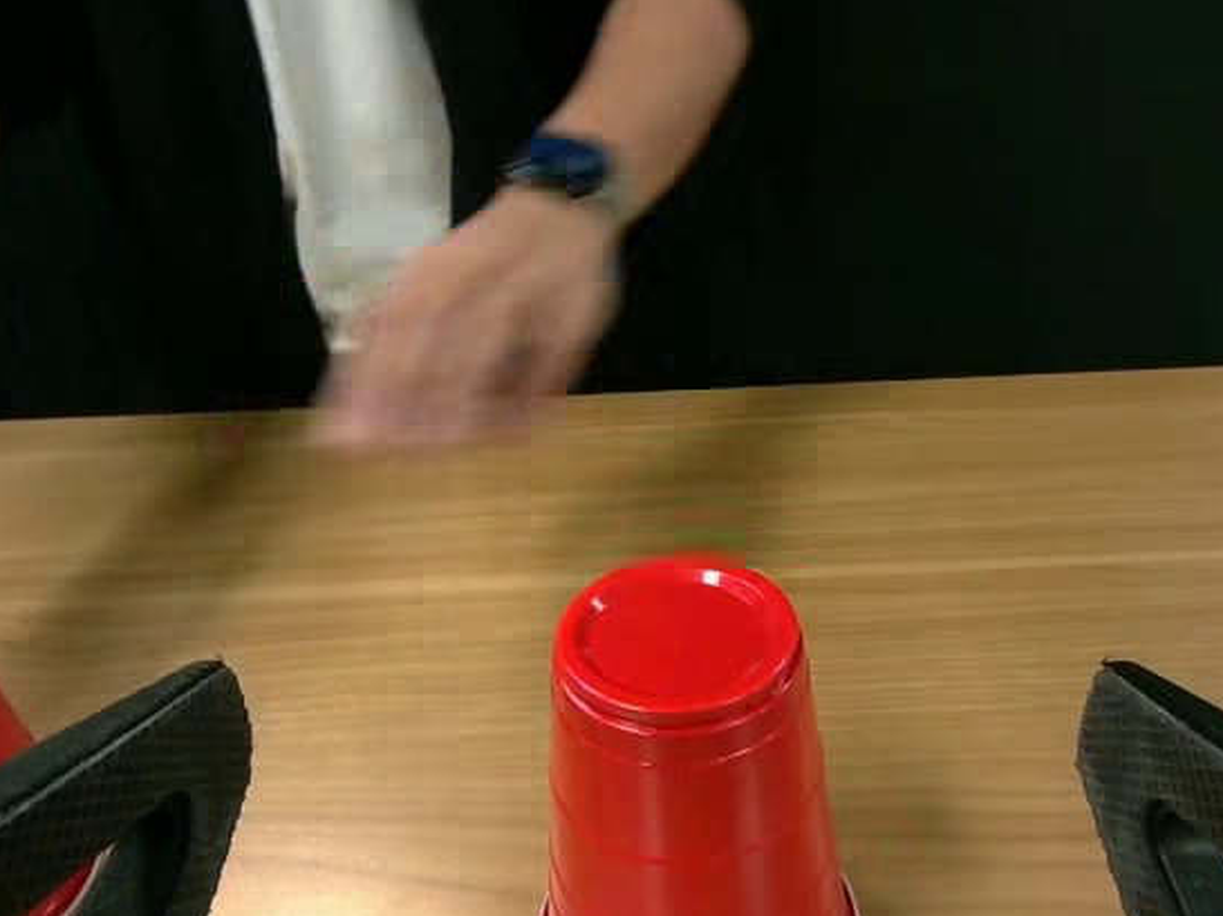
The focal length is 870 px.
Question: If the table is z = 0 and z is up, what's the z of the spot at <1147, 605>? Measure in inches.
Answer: 0.0 inches

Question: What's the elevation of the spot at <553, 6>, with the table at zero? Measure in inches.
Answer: 10.5 inches

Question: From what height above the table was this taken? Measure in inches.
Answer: 10.0 inches

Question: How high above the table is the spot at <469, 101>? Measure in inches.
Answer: 8.3 inches

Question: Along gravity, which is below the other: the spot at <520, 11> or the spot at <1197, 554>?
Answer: the spot at <1197, 554>

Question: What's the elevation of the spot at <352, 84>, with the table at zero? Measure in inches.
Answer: 9.0 inches

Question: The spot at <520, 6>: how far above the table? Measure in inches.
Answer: 10.5 inches

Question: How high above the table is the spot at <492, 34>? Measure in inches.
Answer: 9.9 inches

